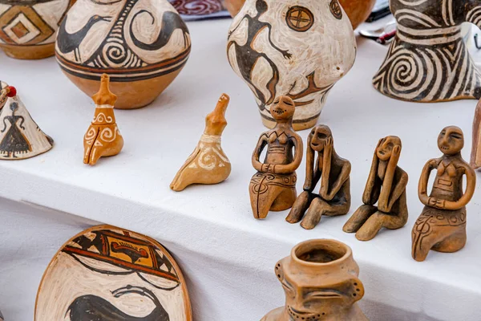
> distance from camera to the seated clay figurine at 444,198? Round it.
Looks like 36in.
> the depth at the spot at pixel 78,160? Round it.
44in.
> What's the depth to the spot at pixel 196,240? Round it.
The depth is 40in.
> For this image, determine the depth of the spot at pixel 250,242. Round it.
It's about 39in away.
